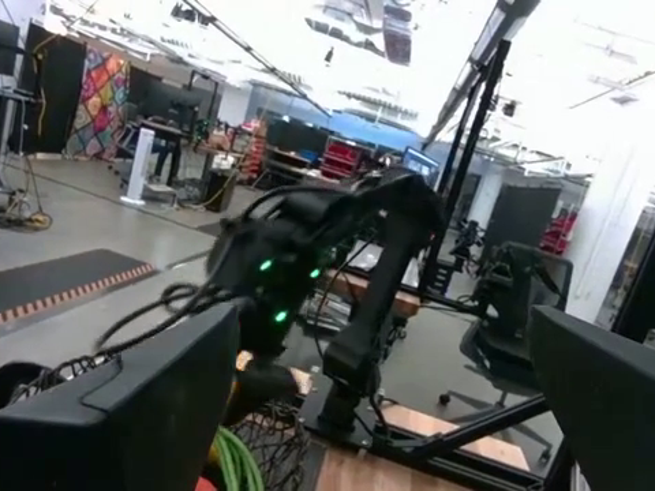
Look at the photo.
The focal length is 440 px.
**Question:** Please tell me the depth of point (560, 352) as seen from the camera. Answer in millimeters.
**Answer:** Around 90 mm.

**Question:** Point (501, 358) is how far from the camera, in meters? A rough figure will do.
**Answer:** 2.35 m or so.

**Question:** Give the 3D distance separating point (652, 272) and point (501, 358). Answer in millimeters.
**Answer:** My estimate is 1926 mm.

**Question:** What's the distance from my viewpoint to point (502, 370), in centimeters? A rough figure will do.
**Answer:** Somewhere near 235 cm.

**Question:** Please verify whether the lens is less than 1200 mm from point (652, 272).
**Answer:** Yes

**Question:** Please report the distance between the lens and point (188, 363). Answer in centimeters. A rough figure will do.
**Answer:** Maybe 8 cm.

